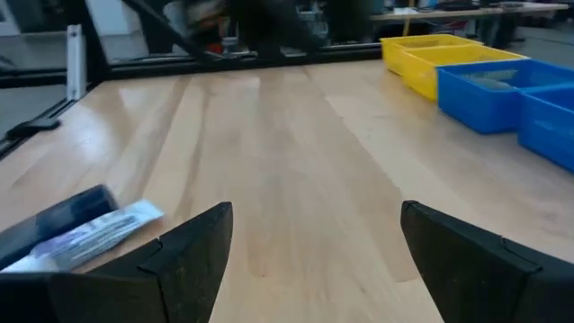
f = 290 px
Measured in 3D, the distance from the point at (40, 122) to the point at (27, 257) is 31.7 centimeters.
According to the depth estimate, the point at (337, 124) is 39.3 centimeters from the camera.
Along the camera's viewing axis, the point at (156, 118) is 43.5 centimeters out.
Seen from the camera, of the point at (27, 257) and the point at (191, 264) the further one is the point at (27, 257).
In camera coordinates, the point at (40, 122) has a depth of 41.6 centimeters.
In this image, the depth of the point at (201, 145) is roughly 35.7 centimeters.
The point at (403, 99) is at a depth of 46.3 centimeters.
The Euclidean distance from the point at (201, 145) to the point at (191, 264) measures 30.1 centimeters.
